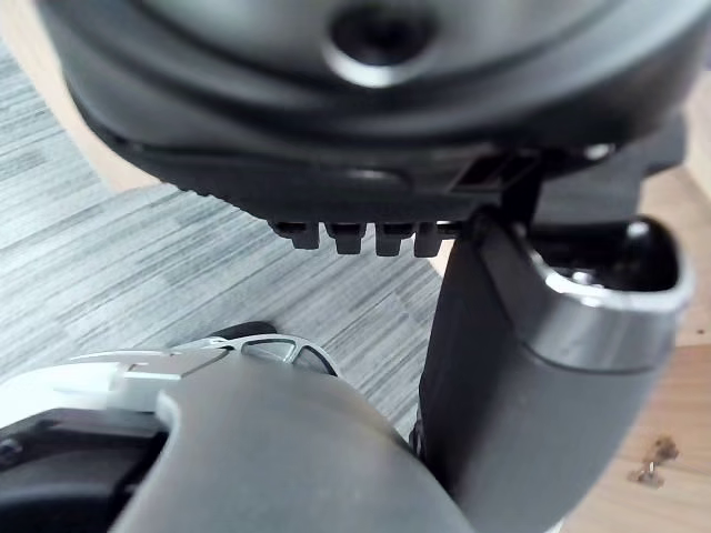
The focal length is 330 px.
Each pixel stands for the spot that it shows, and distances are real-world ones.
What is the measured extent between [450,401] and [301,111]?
5.6cm

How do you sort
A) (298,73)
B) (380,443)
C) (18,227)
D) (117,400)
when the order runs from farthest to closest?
(18,227)
(117,400)
(380,443)
(298,73)

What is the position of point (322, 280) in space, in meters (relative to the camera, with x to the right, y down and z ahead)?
(-0.089, -0.007, 0.623)

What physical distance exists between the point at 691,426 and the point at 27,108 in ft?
4.169

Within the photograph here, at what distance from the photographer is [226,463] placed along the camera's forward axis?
0.060m

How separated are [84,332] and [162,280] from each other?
130 millimetres

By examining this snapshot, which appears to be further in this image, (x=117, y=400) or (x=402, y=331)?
(x=402, y=331)

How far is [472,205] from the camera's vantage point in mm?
64

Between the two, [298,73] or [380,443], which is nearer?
[298,73]

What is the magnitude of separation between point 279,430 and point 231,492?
18 millimetres

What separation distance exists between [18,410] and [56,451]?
0.072 m

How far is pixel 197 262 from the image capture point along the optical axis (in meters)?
0.561

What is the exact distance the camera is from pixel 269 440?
68 mm

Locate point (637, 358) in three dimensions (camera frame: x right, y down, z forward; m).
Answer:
(0.036, 0.010, 0.045)

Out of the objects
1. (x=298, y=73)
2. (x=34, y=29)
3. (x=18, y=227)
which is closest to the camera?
(x=298, y=73)

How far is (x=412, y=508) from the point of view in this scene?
6.1 centimetres

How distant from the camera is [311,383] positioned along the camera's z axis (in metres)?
0.107

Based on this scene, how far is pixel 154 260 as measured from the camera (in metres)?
0.543

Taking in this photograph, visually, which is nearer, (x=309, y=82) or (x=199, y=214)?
(x=309, y=82)

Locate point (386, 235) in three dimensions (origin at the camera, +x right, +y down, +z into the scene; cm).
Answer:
(0.5, -1.6, 10.7)

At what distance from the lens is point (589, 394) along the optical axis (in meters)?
0.047

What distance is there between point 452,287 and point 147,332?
1.947ft

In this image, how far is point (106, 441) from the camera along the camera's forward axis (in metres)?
0.070
